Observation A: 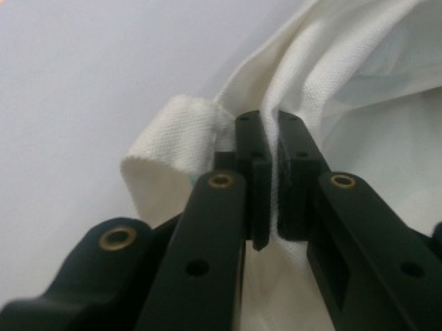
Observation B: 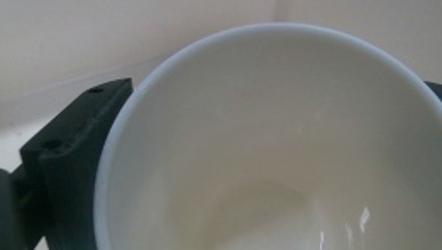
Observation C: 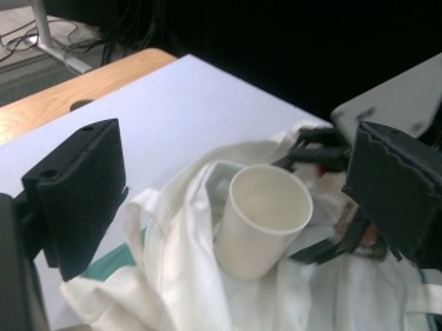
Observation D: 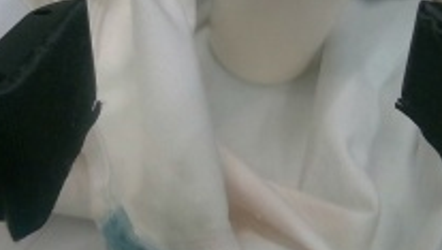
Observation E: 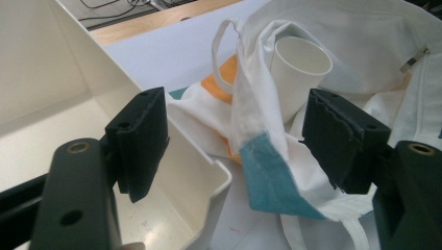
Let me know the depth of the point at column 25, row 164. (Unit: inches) 9.9
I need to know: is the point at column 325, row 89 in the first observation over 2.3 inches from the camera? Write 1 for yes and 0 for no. 1
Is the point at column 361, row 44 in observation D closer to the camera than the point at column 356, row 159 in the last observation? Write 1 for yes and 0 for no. 0
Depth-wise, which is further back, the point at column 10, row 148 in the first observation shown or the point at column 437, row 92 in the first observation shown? point at column 10, row 148 in the first observation shown
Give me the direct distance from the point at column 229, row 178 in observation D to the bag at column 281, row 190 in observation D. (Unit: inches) 1.0
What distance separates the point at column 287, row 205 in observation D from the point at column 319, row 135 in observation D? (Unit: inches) 2.0
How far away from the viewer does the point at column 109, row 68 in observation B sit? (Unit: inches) 9.4
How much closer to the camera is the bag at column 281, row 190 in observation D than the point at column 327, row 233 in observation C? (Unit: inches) 5.4
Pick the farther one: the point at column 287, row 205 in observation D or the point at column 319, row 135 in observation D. point at column 319, row 135 in observation D
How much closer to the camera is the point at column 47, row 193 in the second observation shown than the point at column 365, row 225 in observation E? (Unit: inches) 7.1
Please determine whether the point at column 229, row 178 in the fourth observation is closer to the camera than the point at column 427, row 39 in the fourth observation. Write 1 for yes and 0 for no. 0
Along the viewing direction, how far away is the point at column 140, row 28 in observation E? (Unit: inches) 19.6
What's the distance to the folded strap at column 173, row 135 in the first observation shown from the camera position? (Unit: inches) 4.7
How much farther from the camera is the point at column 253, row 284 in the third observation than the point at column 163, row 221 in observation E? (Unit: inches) 2.8
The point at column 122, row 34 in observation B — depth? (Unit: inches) 8.8
